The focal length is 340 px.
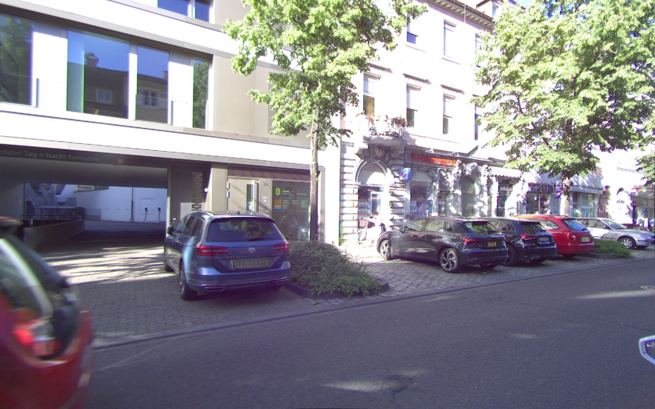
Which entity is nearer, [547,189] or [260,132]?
[260,132]

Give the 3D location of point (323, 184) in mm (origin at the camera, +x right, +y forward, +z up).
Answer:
(-258, 13711, 886)

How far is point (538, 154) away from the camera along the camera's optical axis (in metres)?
12.3

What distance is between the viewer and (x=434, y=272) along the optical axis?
8369 millimetres

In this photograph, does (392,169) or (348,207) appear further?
(392,169)

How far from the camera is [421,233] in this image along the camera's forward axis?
31.7 feet

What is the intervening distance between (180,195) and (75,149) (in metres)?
3.26

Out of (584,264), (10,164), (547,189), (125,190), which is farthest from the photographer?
(125,190)

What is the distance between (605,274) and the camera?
850cm

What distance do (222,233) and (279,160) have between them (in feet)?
25.1

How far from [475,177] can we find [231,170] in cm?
1367

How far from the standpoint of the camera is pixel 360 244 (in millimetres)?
13798

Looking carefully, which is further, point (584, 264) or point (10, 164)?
point (10, 164)

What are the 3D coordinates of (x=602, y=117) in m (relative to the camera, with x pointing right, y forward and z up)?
(12.32, 15.17, 3.89)

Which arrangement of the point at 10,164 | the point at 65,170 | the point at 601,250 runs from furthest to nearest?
the point at 65,170 > the point at 10,164 > the point at 601,250

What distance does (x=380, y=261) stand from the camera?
388 inches

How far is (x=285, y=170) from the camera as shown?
13094 millimetres

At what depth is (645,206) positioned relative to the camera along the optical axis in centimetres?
3270

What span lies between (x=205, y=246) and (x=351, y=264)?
2931 mm

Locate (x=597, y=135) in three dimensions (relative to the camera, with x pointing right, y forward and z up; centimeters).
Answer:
(1169, 1467, 299)

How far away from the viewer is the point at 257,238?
17.9 feet

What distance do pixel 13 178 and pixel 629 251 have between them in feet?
96.3

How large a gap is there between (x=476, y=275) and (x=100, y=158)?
11454 millimetres
